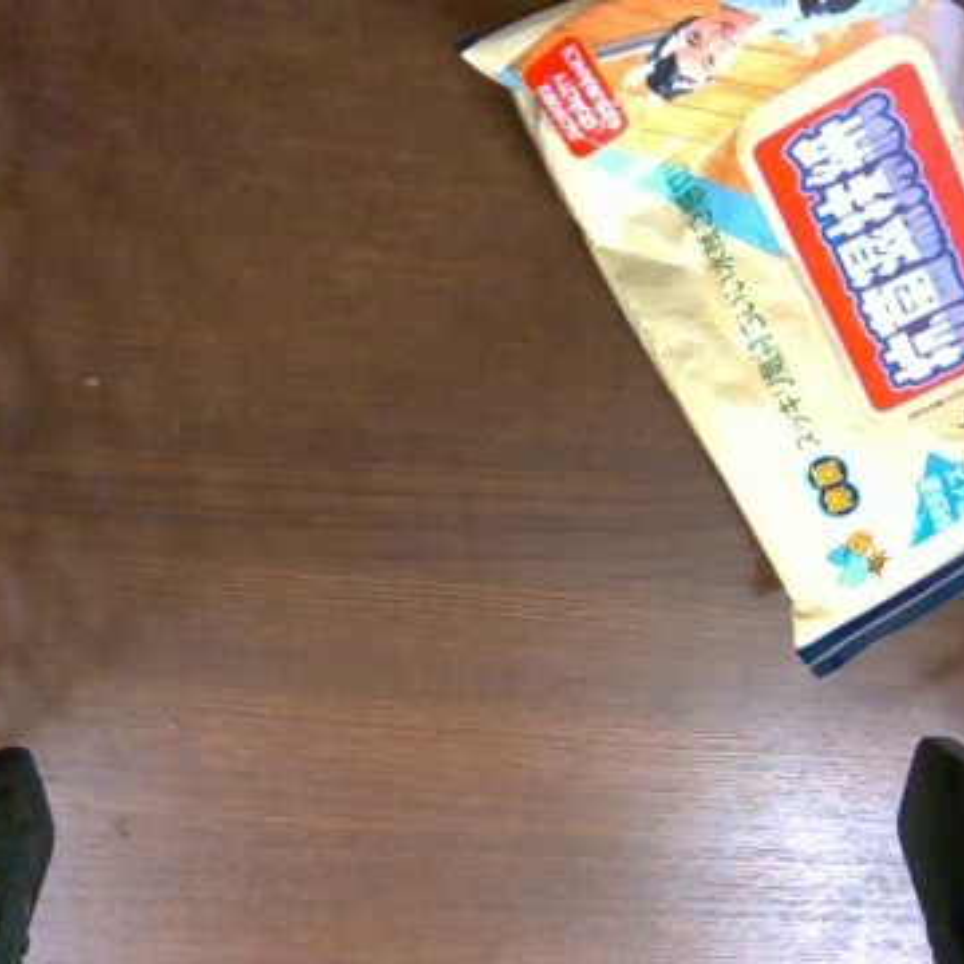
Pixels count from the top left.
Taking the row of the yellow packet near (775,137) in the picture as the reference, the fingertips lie below it.
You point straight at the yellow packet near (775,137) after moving 79 mm to the right and 54 mm up.
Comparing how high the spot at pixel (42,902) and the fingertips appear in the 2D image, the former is lower.
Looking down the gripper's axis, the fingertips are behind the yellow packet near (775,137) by 178 mm.
